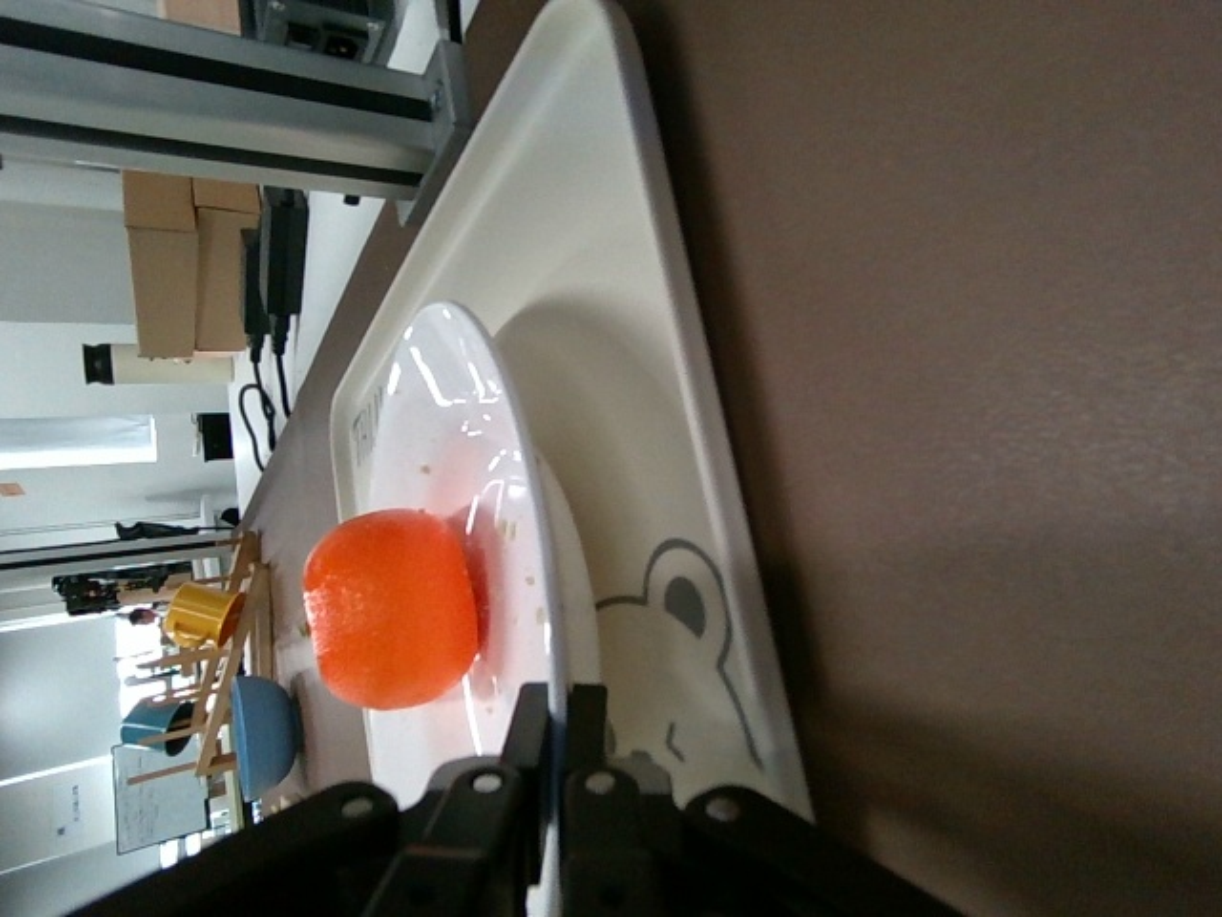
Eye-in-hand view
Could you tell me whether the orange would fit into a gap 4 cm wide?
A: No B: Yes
A: No
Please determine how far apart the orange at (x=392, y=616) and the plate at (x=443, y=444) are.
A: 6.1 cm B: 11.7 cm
A: 6.1 cm
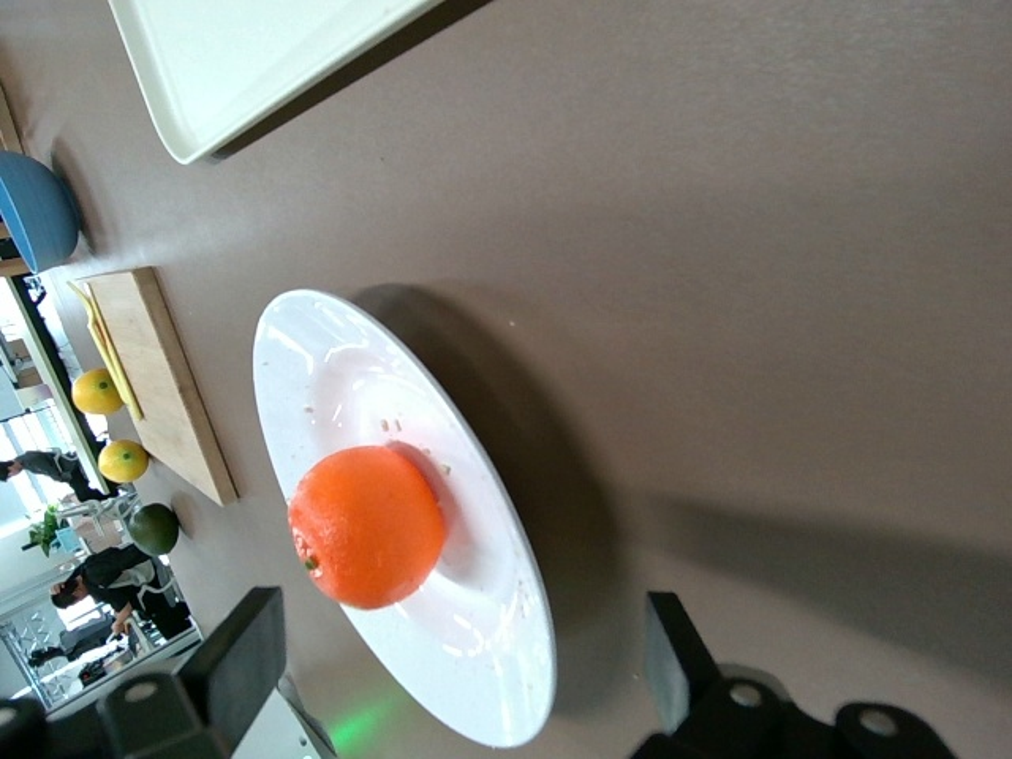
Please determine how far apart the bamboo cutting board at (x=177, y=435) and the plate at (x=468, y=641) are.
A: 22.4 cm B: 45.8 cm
B: 45.8 cm
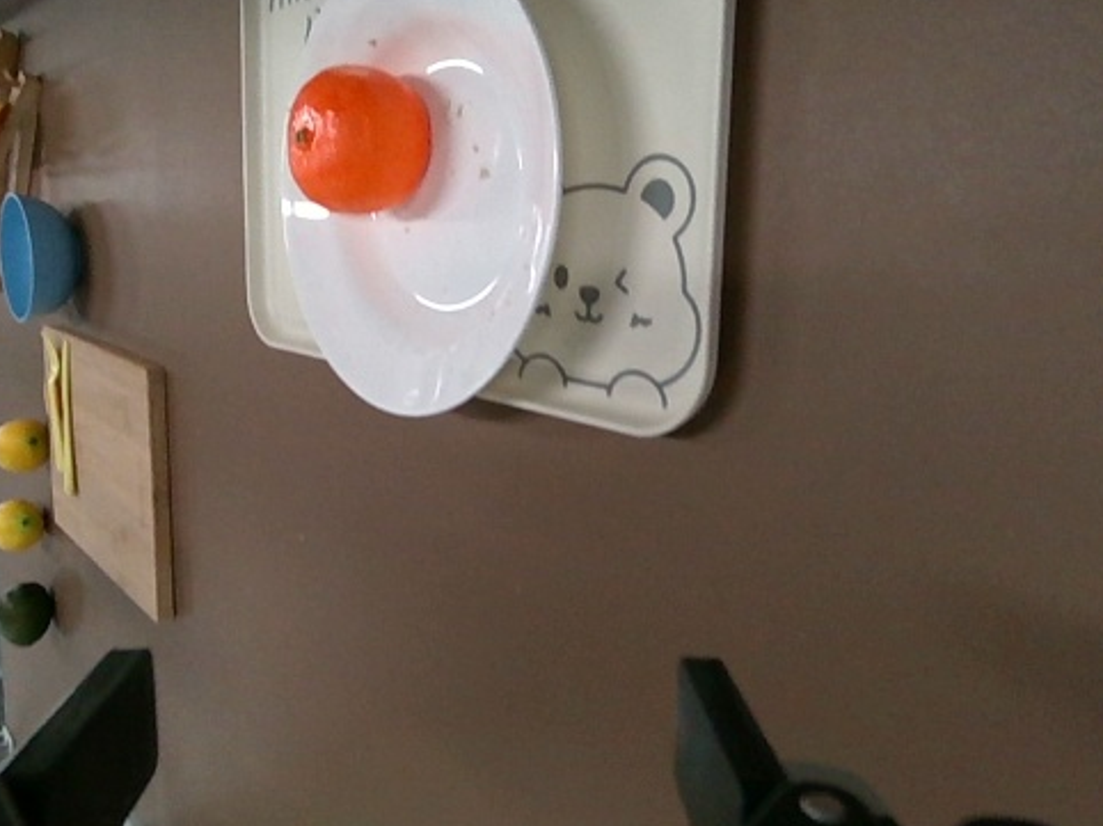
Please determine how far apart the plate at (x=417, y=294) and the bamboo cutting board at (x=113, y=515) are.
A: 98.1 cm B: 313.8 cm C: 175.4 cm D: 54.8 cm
D: 54.8 cm
